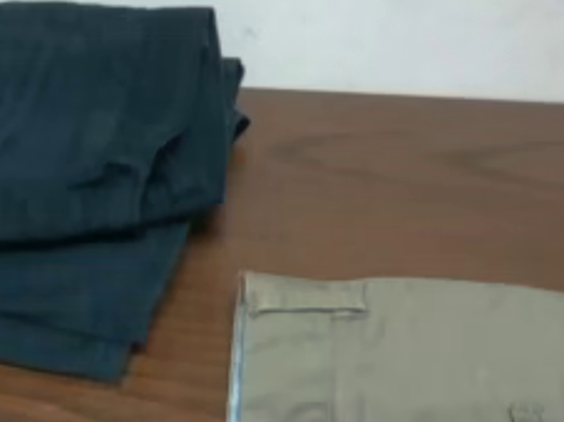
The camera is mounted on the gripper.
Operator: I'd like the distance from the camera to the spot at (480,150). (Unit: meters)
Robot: roughly 0.554 m
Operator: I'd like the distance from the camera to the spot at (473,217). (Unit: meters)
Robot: roughly 0.481 m
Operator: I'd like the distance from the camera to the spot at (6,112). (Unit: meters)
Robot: roughly 0.414 m
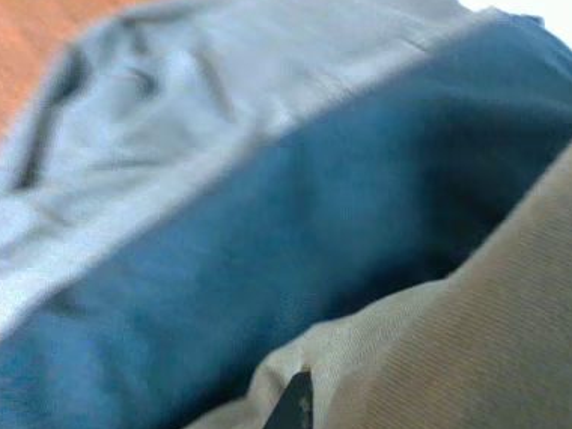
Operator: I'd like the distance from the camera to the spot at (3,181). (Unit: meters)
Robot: roughly 0.206 m
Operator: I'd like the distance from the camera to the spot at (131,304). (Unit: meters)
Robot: roughly 0.148 m
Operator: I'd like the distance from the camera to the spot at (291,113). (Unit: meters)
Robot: roughly 0.216 m
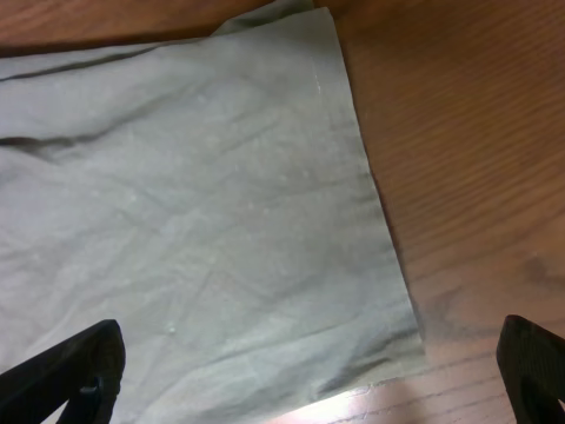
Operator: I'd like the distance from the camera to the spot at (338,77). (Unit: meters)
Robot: roughly 0.230 m
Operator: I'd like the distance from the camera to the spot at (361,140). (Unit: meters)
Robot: roughly 0.237 m
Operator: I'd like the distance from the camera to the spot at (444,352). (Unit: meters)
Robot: roughly 0.263 m
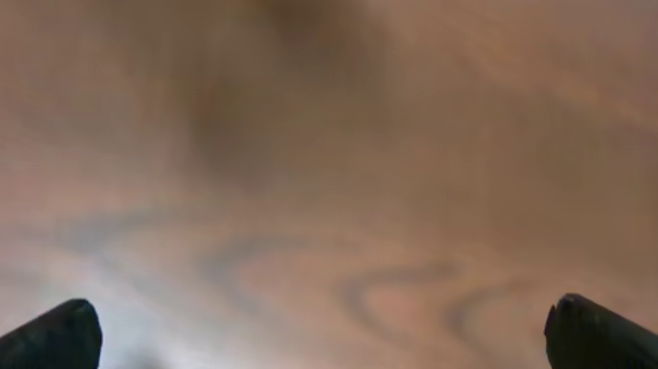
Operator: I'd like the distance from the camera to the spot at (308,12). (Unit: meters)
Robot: roughly 0.393 m
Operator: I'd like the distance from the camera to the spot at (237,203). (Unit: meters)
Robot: roughly 0.368 m
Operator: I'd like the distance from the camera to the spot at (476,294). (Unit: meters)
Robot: roughly 0.424 m
